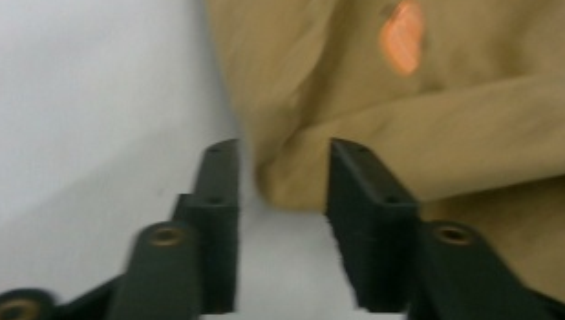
Is the point at (x=330, y=233) less than 89 mm out from the lens? Return JSON. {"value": false}
In this picture, how far from the camera is the point at (x=231, y=33), in millimetres? No need to be exact. Return JSON. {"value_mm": 143}
Find the distance between the point at (x=174, y=180) and the camera. Answer in millimetres. No need to be exact. Return JSON. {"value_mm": 144}
From where this photo was taken, how far away is the point at (x=75, y=209), in millimetres? No need to be exact. Return JSON. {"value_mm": 129}
Tell me the distance from the camera to the point at (x=156, y=97). Answer in millimetres. No need to be exact. Return JSON. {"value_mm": 153}
How far from the camera would you say the point at (x=0, y=156) is, in millimetres? No need to be exact. Return JSON. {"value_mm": 127}
Camera distance of the point at (x=357, y=211), in millimetres? No need to be exact. Return JSON. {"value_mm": 83}
If you measured straight from the point at (x=357, y=211) to the point at (x=156, y=97) with a ruler, what would you get, in millimetres? No need to be exact. Return JSON. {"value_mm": 102}
